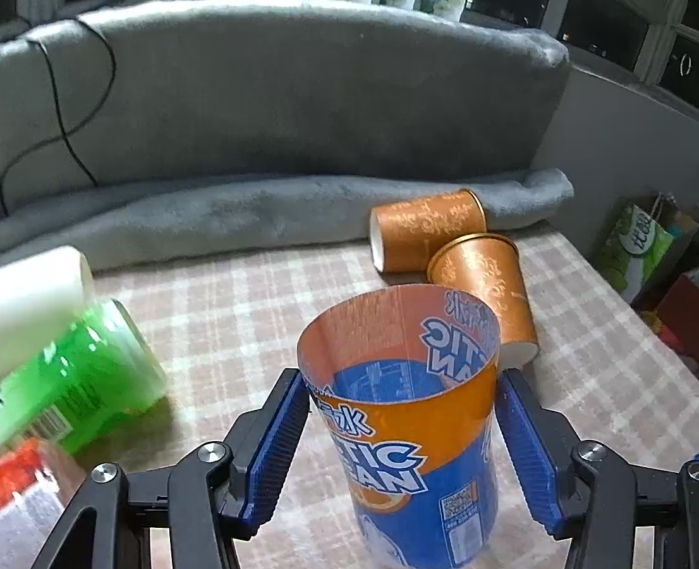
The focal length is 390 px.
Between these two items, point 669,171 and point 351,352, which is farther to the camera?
point 669,171

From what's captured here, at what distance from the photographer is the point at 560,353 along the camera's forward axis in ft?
0.918

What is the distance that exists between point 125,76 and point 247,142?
125mm

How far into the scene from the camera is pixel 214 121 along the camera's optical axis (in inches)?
11.45

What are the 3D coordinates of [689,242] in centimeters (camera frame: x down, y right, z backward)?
(-8.6, 70.1, -57.6)

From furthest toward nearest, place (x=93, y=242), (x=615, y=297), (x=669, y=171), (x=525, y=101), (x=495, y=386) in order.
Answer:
1. (x=669, y=171)
2. (x=525, y=101)
3. (x=615, y=297)
4. (x=93, y=242)
5. (x=495, y=386)

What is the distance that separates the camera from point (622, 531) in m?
0.044

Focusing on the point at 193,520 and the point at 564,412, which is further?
the point at 564,412

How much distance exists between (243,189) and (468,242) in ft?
0.606

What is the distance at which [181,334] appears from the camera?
10.21 inches

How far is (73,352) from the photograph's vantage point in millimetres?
165

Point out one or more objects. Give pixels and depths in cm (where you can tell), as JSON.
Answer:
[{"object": "grey rolled blanket", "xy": [220, 216], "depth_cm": 30.2}, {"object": "green bottle", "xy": [69, 380]}]

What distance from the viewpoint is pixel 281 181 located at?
319mm

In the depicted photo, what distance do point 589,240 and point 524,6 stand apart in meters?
0.976

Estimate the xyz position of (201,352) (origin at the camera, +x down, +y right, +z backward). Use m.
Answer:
(0.046, -0.102, -0.252)

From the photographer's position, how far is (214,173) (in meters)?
0.323

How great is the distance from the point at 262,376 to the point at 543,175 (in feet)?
1.225

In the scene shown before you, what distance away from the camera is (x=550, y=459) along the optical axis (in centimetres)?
6.9
